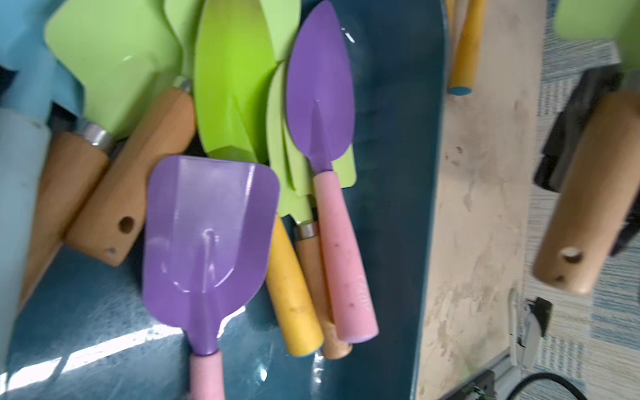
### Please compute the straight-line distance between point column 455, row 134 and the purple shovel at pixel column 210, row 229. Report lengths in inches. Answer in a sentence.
Measured point to point, point column 455, row 134 and the purple shovel at pixel column 210, row 229 are 13.2 inches apart.

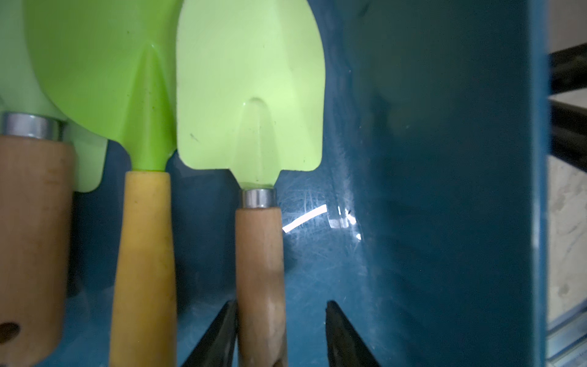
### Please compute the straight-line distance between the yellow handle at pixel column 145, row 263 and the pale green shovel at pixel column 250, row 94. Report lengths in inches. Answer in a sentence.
Measured point to point, the yellow handle at pixel column 145, row 263 and the pale green shovel at pixel column 250, row 94 are 3.1 inches apart.

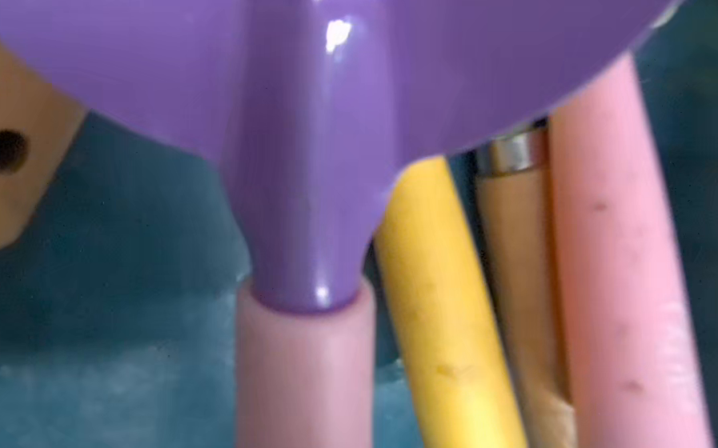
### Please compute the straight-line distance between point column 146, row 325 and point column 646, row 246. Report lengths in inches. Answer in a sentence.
Measured point to point, point column 146, row 325 and point column 646, row 246 are 4.5 inches apart.

